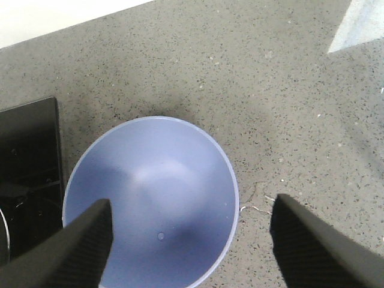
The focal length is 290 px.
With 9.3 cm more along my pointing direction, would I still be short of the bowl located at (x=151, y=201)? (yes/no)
Yes
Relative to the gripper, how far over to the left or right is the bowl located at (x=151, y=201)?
4.4 cm to the left
